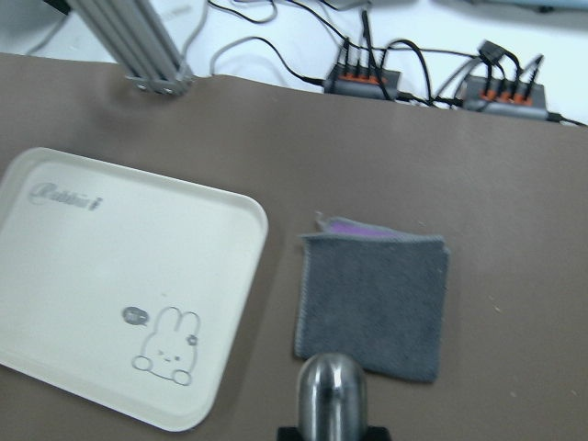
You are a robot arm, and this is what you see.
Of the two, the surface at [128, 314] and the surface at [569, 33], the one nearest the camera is the surface at [128, 314].
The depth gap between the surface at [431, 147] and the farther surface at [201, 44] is 0.21m.
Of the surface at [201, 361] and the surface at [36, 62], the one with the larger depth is the surface at [36, 62].
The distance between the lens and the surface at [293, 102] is 0.46m.
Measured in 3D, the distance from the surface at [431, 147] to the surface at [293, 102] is 0.15m.
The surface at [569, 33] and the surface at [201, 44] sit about 0.51m from each other.
